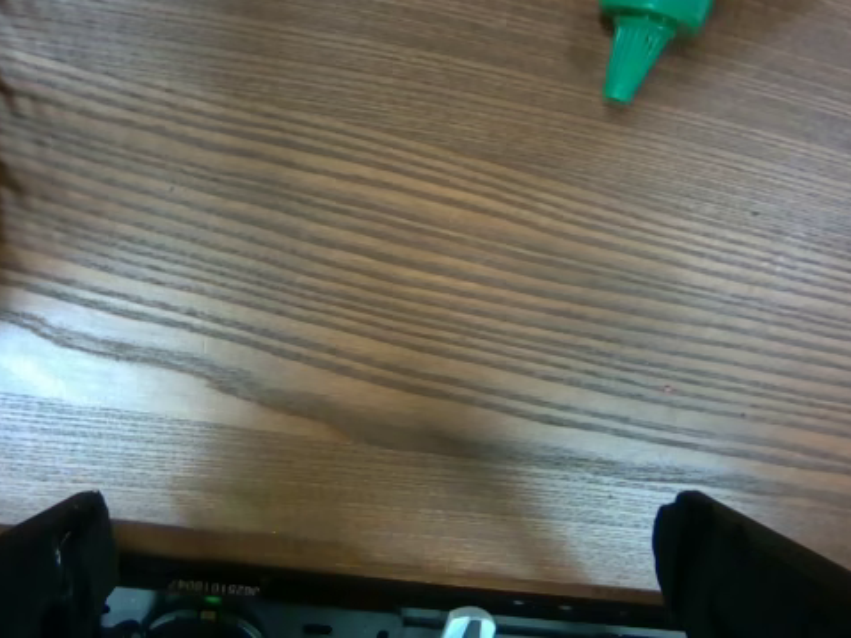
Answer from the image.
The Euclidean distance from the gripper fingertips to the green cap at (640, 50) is 216 millimeters.
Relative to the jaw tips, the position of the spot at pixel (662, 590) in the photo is lower.
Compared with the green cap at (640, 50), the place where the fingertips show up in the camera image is lower.
